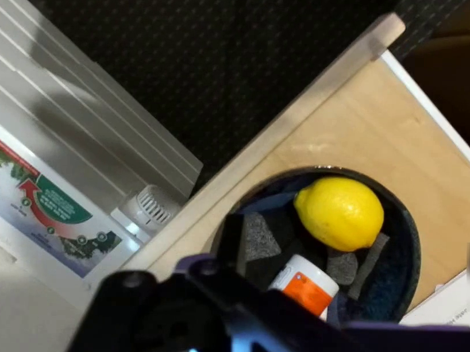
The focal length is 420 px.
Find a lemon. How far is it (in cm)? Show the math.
Pixel: (338, 207)
Edges: (304, 188), (377, 235)
Apparent size = √((377 - 304)² + (235 - 188)²) = 87 px
Physical size ≈ 7.2 cm
Depth = focal length · physical size / apparent size = 420 · 7.2 / 87 = 34.8 cm
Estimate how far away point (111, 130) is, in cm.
69.4
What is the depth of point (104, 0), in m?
1.01
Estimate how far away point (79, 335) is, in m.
0.09
